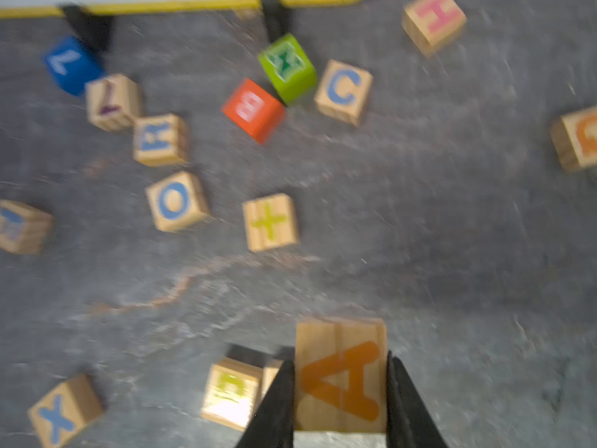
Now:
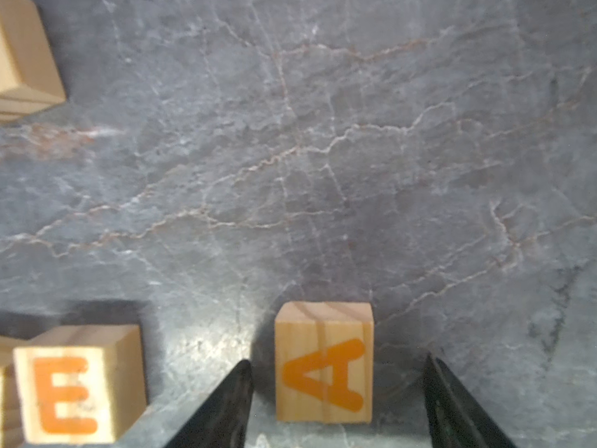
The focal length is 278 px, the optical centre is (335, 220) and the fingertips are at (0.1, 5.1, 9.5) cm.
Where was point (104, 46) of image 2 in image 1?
[320, 219]
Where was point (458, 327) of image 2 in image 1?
[499, 387]
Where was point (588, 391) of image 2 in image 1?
[583, 440]
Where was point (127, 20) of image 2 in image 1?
[332, 208]
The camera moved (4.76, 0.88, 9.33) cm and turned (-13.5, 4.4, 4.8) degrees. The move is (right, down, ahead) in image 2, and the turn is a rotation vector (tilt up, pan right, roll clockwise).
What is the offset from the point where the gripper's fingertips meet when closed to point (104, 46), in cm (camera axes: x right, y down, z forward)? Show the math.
Same point in image 1: (320, 219)
Lens distortion: small
Without the rotation = (320, 219) rotated by (13.5, -4.4, -4.8) degrees = (295, 154)
Parallax in x = 295 - 104 = 191 px
Pixels from centre = 295 - 335 = -40 px
Depth = (focal length * move right - pixels from centre * move ahead) / parallax = (278 * 4.76 - (-40) * 9.33) / 191 = (1323.28 - (-373.2)) / 191 = 1696.48 / 191 = 8.9 cm
Right of the camera ~ -7.4 cm
Down from the camera ~ -5.2 cm
From the fingertips = (right, down, depth) - fingertips = (-7.4, -5.2, 8.9) - (0.1, 5.1, 9.5) = (-7.5, -10.3, -0.6) cm
Would the fingertips close on that exact spot? no
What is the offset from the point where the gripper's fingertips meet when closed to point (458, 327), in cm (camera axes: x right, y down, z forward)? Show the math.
Same point in image 1: (499, 387)
Lens distortion: small, but non-square pixels can throw off triangulation
Estimated depth ~ 9.5 cm
Right of the camera ~ 4.2 cm
Down from the camera ~ 3.4 cm
From the fingertips = (right, down, depth) - fingertips = (4.2, 3.4, 9.5) - (0.1, 5.1, 9.5) = (4.1, -1.7, 0.0) cm
Would the fingertips close on that exact spot? maybe
